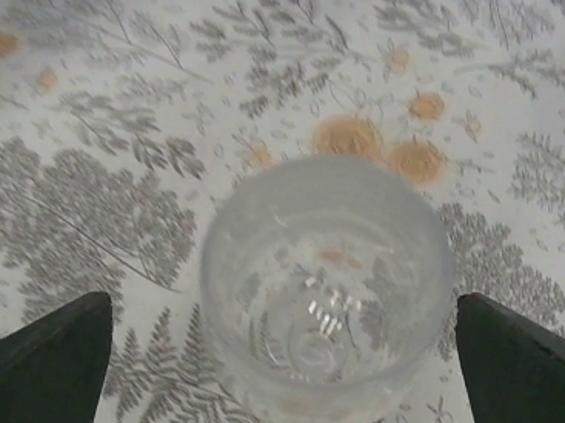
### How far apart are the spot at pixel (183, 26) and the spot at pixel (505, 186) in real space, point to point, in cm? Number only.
22.3

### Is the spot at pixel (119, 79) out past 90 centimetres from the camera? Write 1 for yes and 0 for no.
0

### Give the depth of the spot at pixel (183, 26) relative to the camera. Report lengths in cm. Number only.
39.3

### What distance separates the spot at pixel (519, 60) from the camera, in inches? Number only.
14.7

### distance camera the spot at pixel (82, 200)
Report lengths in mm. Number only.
346

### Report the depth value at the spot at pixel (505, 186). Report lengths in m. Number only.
0.340

